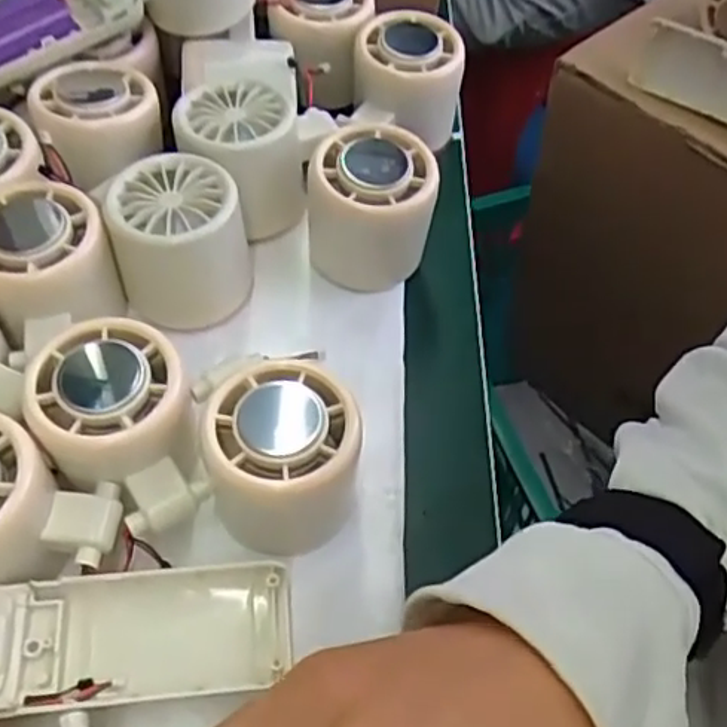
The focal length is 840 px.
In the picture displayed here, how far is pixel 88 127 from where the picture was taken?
375mm

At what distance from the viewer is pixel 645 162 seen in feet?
1.868

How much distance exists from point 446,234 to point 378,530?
153 mm

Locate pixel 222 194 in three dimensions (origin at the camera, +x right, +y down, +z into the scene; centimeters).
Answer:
(-5.8, -7.0, 35.0)

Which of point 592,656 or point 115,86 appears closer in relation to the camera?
point 592,656

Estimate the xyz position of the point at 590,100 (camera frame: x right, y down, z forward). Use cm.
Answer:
(15.2, -17.5, 56.2)

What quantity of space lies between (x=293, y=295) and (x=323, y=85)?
0.133m

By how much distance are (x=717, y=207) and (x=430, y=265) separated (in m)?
0.237

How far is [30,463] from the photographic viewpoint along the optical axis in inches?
11.27

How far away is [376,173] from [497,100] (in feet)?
2.359

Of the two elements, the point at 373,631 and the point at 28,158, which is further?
the point at 28,158

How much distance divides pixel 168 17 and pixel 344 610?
294 mm

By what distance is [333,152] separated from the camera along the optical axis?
0.374m

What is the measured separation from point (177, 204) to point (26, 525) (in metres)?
0.141

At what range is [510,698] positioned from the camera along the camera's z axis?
223 millimetres

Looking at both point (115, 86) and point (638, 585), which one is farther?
point (115, 86)

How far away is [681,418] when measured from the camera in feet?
1.121

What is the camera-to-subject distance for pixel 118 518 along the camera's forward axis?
29.7 centimetres

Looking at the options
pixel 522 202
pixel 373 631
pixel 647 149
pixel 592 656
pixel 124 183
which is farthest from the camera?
pixel 522 202

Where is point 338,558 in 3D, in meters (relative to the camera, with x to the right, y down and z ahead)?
(-0.010, 0.075, 0.324)

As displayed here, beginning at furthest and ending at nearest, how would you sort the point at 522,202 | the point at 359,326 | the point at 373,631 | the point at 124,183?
the point at 522,202
the point at 359,326
the point at 124,183
the point at 373,631

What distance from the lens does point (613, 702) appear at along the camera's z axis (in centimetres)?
23.3

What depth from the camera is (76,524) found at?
11.50 inches
